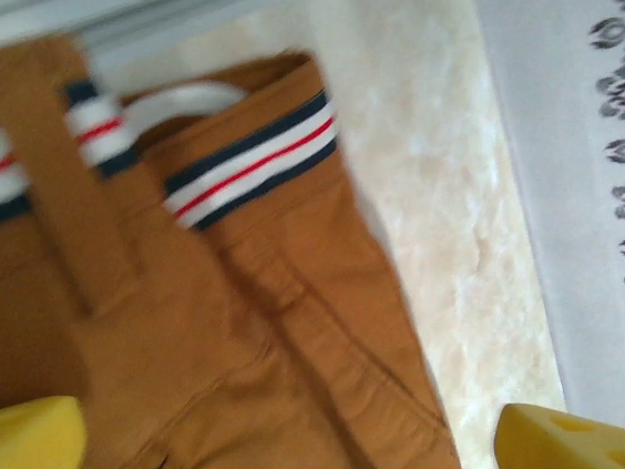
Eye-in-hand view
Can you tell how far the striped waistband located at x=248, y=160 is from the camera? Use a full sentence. Relative to the camera, the striped waistband located at x=248, y=160 sits at a depth of 5.2 inches.
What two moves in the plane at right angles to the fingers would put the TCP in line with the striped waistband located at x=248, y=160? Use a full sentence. To center the striped waistband located at x=248, y=160 on the tool axis, the gripper moves 0.5 inches left and 1.7 inches up.
